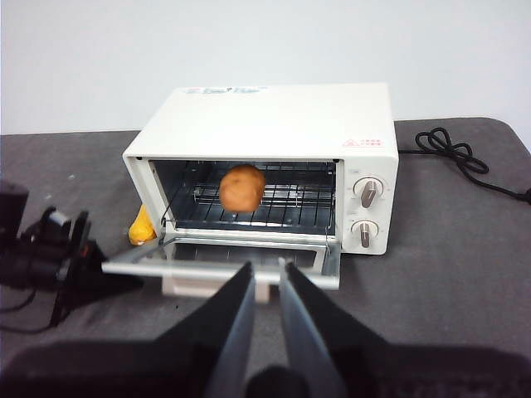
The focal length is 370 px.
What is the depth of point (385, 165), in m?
0.453
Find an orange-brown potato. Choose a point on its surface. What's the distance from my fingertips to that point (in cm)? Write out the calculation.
Where the fingertips would meet: pixel (271, 269), depth ≈ 13.4 cm
Orange-brown potato: pixel (242, 186), depth ≈ 52.2 cm
Forward = object depth - fingertip depth = 52.2 - 13.4 = 38.8 cm
Right of the fingertips ≈ -4.1 cm
Down from the fingertips ≈ -4.2 cm
Distance = √(forward² + right² + down²) = √(38.8² + (-4.1)² + (-4.2)²) = 39.2 cm
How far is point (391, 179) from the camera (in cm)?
46.6
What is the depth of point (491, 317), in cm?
50.0
